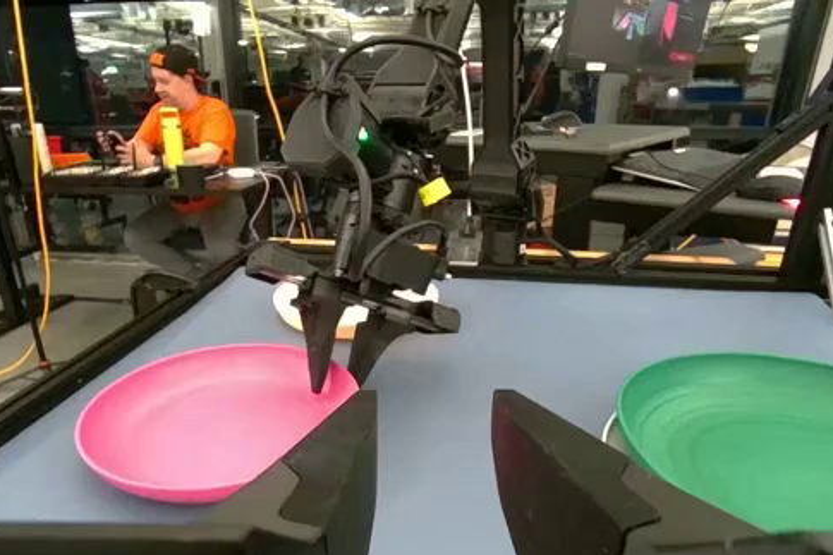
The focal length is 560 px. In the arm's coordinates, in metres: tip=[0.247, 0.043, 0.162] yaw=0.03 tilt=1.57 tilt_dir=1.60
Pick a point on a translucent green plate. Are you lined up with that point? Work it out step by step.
Translucent green plate: pixel (785, 437)
Spot straight below the gripper: below the picture
Gap right in the picture: about 0.272 m
Gap up in the picture: about 0.234 m
Picture right, in the arm's axes = (cos(yaw), sin(yaw)) = (cos(0.03), sin(0.03)) = (1.000, 0.030)
Picture up, in the arm's axes = (-sin(yaw), cos(yaw)) = (-0.030, 1.000)
Move = gap right * picture right + gap up * picture up = 0.272 * (1.000, 0.030) + 0.234 * (-0.030, 1.000) = (0.265, 0.242) m
Goal = tip + move = (0.247, 0.043) + (0.265, 0.242) = (0.512, 0.285) m
Length of the move = sqrt(0.265^2 + 0.242^2) = 0.359 m
Lined up (within 0.02 m)? 0.359 >= 0.02, so no
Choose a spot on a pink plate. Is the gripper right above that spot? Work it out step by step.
Pink plate: pixel (188, 428)
Spot straight below the gripper: below the picture
Gap right in the picture: about -0.150 m
Gap up in the picture: about 0.259 m
Picture right, in the arm's axes = (cos(yaw), sin(yaw)) = (cos(0.03), sin(0.03)) = (1.000, 0.030)
Picture up, in the arm's axes = (-sin(yaw), cos(yaw)) = (-0.030, 1.000)
Move = gap right * picture right + gap up * picture up = -0.150 * (1.000, 0.030) + 0.259 * (-0.030, 1.000) = (-0.158, 0.255) m
Goal = tip + move = (0.247, 0.043) + (-0.158, 0.255) = (0.089, 0.298) m
Length of the move = sqrt((-0.158)^2 + 0.255^2) = 0.300 m
Lined up (within 0.02 m)? 0.300 >= 0.02, so no
